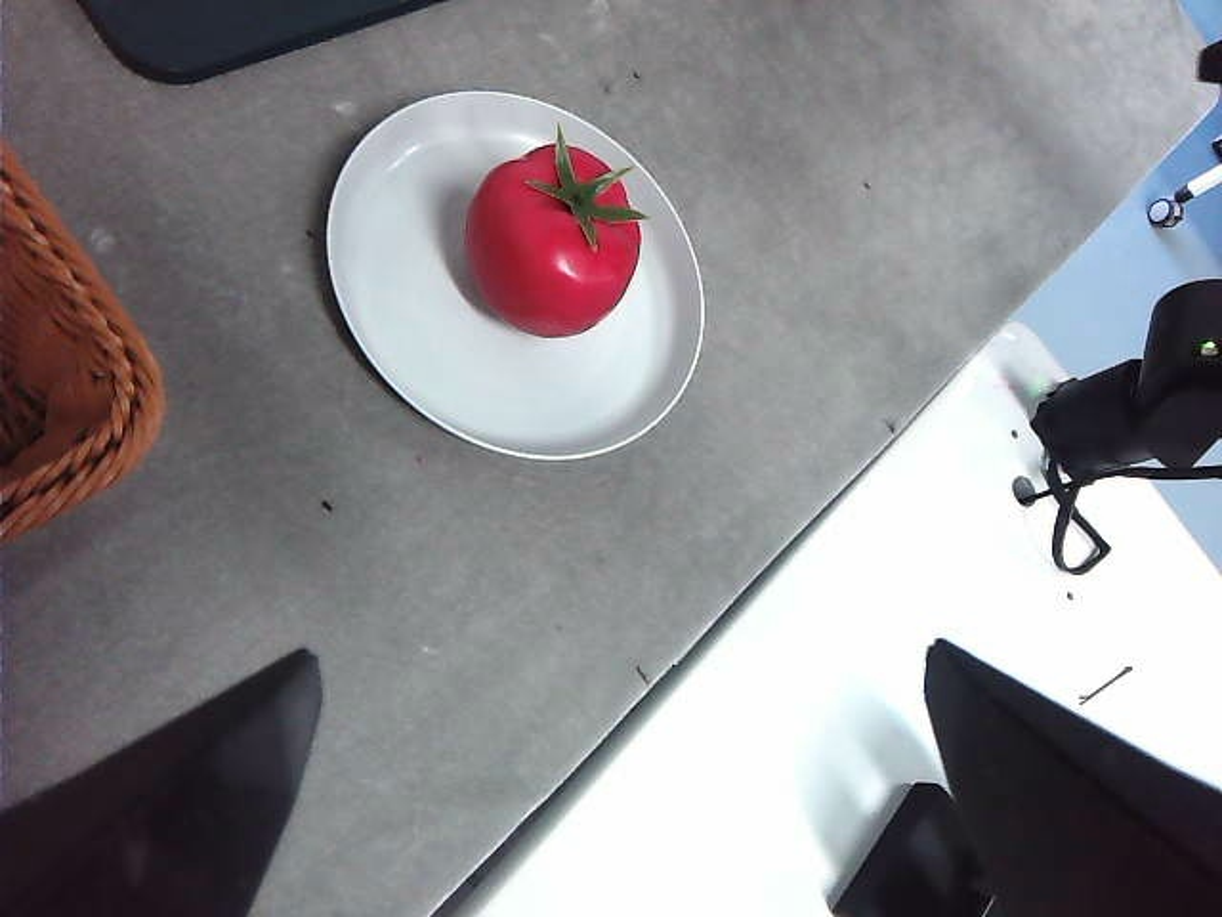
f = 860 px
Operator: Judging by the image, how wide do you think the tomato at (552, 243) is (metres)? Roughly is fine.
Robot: About 0.08 metres
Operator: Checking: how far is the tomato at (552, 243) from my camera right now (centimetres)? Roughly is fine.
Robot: About 36 centimetres
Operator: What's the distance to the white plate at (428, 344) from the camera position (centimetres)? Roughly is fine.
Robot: About 39 centimetres
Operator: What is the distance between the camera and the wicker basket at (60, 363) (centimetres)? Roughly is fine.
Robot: About 29 centimetres
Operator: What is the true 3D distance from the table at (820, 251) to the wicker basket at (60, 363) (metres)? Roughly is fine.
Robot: About 0.40 metres
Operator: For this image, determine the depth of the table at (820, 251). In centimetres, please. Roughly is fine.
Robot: About 52 centimetres
